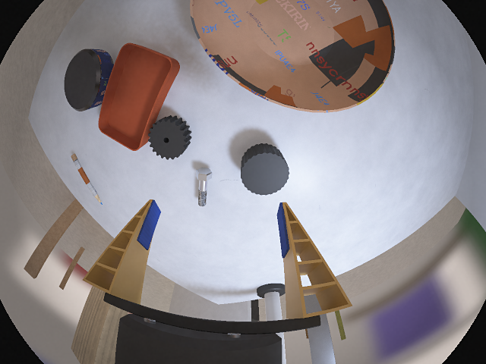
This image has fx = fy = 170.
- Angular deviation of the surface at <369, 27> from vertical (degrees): 39
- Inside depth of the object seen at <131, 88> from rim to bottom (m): 0.021
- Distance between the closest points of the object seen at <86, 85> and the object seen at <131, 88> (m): 0.006
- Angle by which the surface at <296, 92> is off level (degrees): 49
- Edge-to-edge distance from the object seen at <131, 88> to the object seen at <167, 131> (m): 0.004
